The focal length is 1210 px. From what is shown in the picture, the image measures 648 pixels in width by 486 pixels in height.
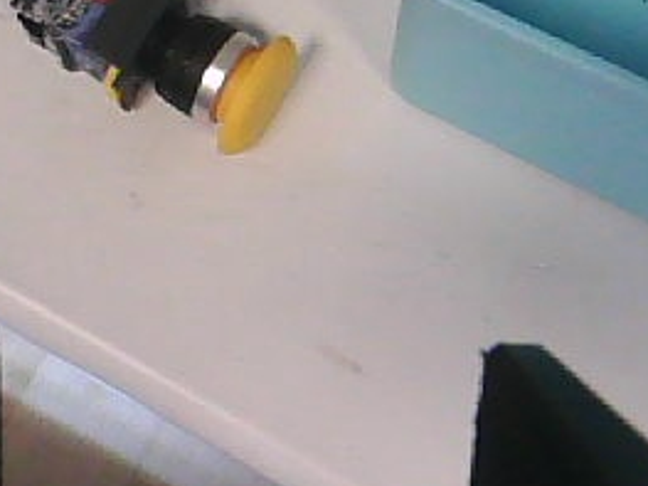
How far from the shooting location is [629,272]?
1.200ft

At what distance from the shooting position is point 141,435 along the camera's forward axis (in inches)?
45.86

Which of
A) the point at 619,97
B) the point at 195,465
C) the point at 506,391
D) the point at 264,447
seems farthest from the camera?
the point at 195,465

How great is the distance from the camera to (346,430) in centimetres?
35.1

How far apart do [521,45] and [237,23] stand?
4.83 inches

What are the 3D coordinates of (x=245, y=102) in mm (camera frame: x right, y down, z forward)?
(-22, -39, 334)

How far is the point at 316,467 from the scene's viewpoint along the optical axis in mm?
350

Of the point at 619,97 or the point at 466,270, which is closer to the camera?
the point at 619,97

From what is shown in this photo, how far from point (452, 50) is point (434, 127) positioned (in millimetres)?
71

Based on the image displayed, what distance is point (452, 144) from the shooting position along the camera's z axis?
0.37m

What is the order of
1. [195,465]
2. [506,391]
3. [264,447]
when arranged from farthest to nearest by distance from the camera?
1. [195,465]
2. [264,447]
3. [506,391]

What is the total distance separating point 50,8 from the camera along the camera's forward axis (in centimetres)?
33.5

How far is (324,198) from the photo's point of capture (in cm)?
36.2

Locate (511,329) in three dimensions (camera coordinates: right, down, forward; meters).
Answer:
(0.054, 0.025, 0.360)

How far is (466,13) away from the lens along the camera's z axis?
0.27 m

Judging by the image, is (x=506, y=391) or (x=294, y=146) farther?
(x=294, y=146)

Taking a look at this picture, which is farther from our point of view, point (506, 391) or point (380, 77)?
point (380, 77)

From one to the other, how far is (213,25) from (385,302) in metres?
0.10

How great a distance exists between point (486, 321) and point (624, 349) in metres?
0.04

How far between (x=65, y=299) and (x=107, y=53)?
7.3cm

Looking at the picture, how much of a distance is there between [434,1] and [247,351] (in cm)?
12.7

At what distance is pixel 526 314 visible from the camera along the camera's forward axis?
14.22 inches

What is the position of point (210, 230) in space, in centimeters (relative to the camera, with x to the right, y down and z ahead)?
(-3.3, -0.4, 35.7)
